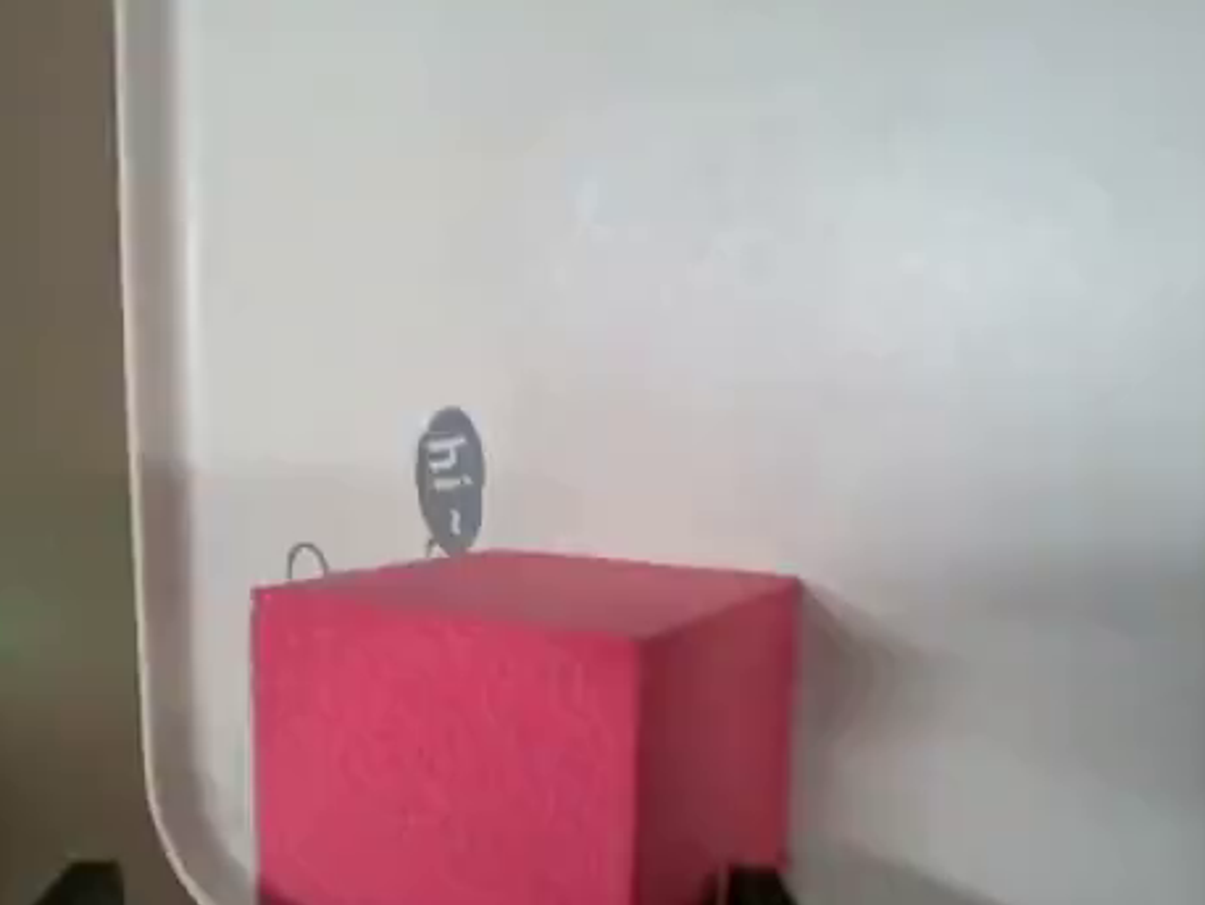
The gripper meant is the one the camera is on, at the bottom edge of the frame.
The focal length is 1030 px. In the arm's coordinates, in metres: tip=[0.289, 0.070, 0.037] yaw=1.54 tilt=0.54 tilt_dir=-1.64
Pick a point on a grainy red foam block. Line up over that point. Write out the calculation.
Grainy red foam block: pixel (519, 753)
Going straight down, the gripper lands at: (431, 882)
Error right in the picture ≈ 0.026 m
Error up in the picture ≈ 0.030 m
Picture right, in the arm's axes = (cos(yaw), sin(yaw)) = (cos(1.54), sin(1.54)) = (0.031, 1.000)
Picture up, in the arm's axes = (-sin(yaw), cos(yaw)) = (-1.000, 0.031)
Move = error right · picture right + error up · picture up = 0.026 · (0.031, 1.000) + 0.030 · (-1.000, 0.031) = (-0.029, 0.027) m
Goal = tip + move = (0.289, 0.070) + (-0.029, 0.027) = (0.260, 0.097) m
Distance to move = √((-0.029)² + 0.027²) = 0.040 m
Lined up already (within 0.02 m)? 0.040 ≥ 0.02, so no
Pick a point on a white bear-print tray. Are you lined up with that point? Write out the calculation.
White bear-print tray: pixel (864, 253)
Going straight down, the gripper lands at: (431, 882)
Error right in the picture ≈ 0.051 m
Error up in the picture ≈ 0.095 m
Picture right, in the arm's axes = (cos(yaw), sin(yaw)) = (cos(1.54), sin(1.54)) = (0.031, 1.000)
Picture up, in the arm's axes = (-sin(yaw), cos(yaw)) = (-1.000, 0.031)
Move = error right · picture right + error up · picture up = 0.051 · (0.031, 1.000) + 0.095 · (-1.000, 0.031) = (-0.093, 0.054) m
Goal = tip + move = (0.289, 0.070) + (-0.093, 0.054) = (0.196, 0.124) m
Distance to move = √((-0.093)² + 0.054²) = 0.108 m
Lined up (within 0.02 m)? 0.108 ≥ 0.02, so no
